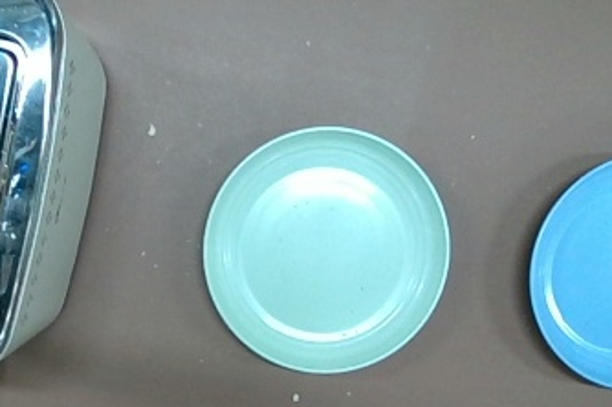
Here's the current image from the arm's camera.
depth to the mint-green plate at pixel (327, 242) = 58.8 centimetres
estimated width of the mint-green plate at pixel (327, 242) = 19.8 centimetres
